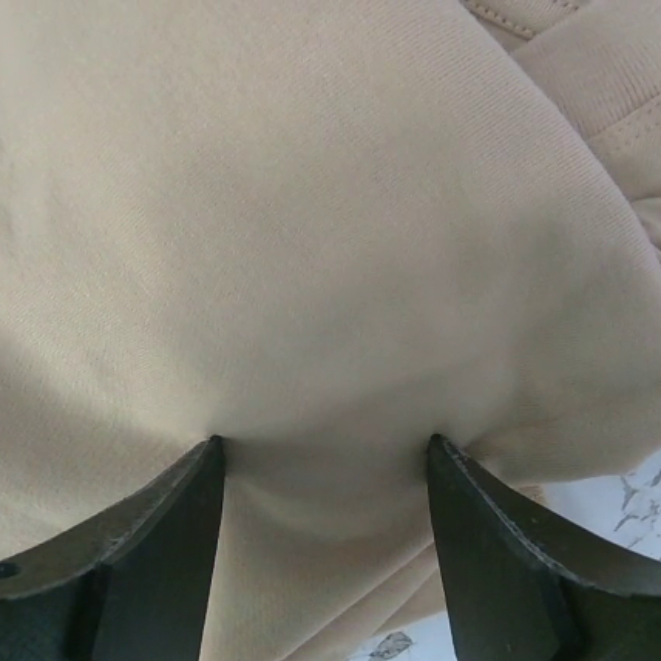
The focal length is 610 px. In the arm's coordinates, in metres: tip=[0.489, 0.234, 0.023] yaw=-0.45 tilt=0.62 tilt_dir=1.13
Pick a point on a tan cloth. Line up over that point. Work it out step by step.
Tan cloth: pixel (315, 232)
Where the gripper would land: (324, 456)
Gap right in the picture ≈ -0.001 m
Gap up in the picture ≈ 0.054 m
Picture right, in the arm's axes = (cos(yaw), sin(yaw)) = (cos(-0.45), sin(-0.45)) = (0.900, -0.435)
Picture up, in the arm's axes = (-sin(yaw), cos(yaw)) = (0.435, 0.900)
Move = gap right × picture right + gap up × picture up = -0.001 × (0.900, -0.435) + 0.054 × (0.435, 0.900) = (0.023, 0.049) m
New position = tip + move = (0.489, 0.234) + (0.023, 0.049) = (0.512, 0.283) m
Length of the move = √(0.023² + 0.049²) = 0.054 m
Lined up before the move (within 0.02 m)? 0.054 ≥ 0.02, so no
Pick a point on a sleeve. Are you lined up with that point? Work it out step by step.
Sleeve: pixel (646, 76)
Where the gripper would land: (324, 456)
Gap right in the picture ≈ 0.066 m
Gap up in the picture ≈ 0.084 m
Picture right, in the arm's axes = (cos(yaw), sin(yaw)) = (cos(-0.45), sin(-0.45)) = (0.900, -0.435)
Picture up, in the arm's axes = (-sin(yaw), cos(yaw)) = (0.435, 0.900)
Move = gap right × picture right + gap up × picture up = 0.066 × (0.900, -0.435) + 0.084 × (0.435, 0.900) = (0.096, 0.047) m
New position = tip + move = (0.489, 0.234) + (0.096, 0.047) = (0.585, 0.281) m
Length of the move = √(0.096² + 0.047²) = 0.107 m
Lined up (within 0.02 m)? 0.107 ≥ 0.02, so no
